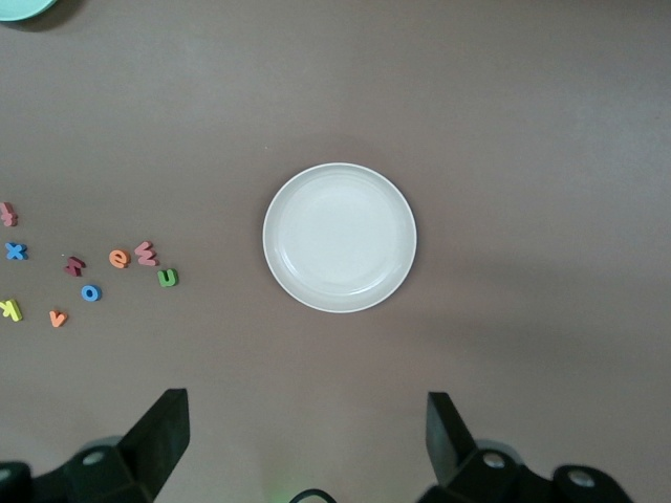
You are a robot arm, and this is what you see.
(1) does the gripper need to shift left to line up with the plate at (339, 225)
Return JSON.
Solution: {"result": false}
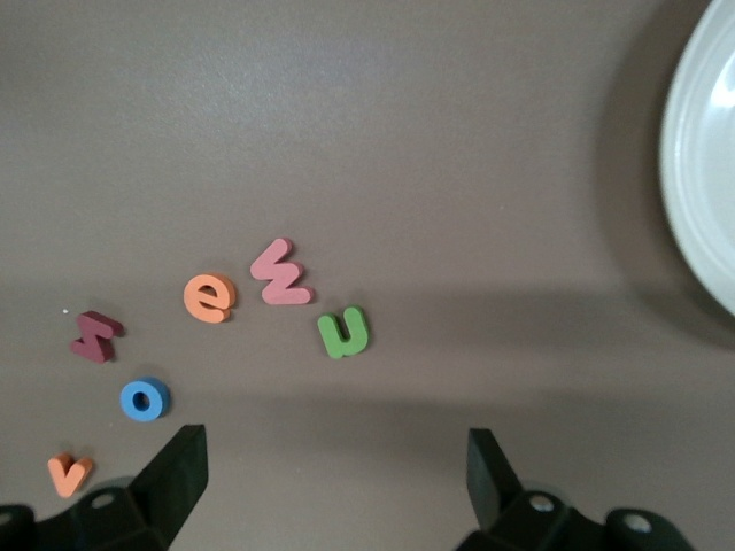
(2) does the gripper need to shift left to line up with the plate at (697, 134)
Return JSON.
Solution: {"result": false}
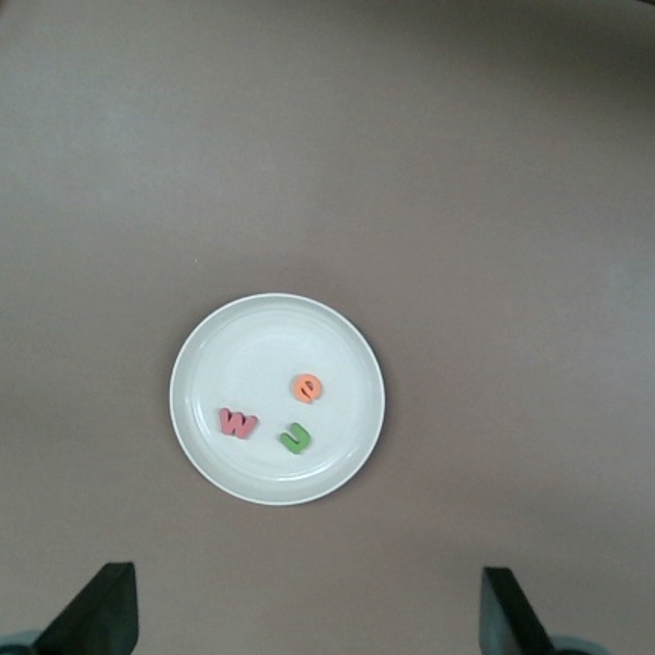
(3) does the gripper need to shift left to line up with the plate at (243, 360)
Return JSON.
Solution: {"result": true}
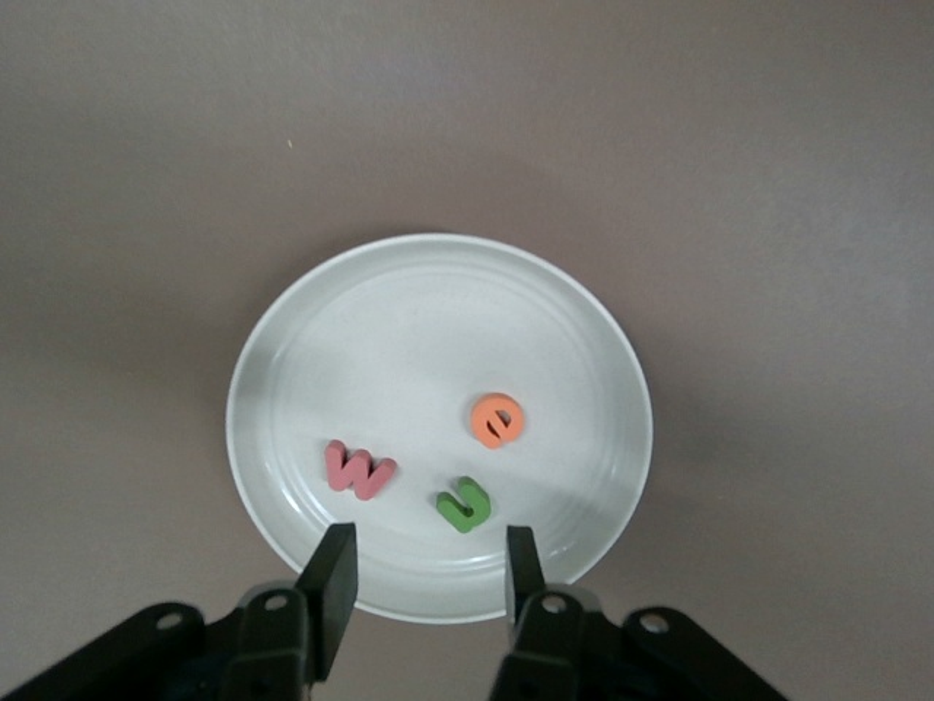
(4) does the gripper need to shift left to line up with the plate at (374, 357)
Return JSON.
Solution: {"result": true}
